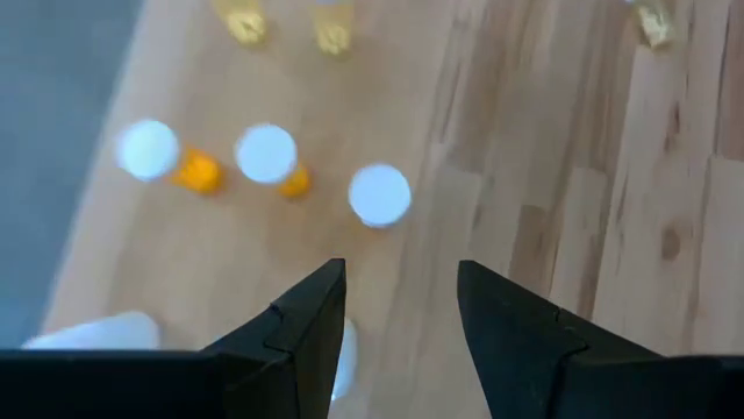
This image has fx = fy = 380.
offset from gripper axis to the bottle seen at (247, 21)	left by 3.5 inches and up by 3.4 inches
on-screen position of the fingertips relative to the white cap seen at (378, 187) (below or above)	below
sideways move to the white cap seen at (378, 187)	left by 0.3 inches
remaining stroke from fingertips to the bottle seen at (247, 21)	6.2 inches
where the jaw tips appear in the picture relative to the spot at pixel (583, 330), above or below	above
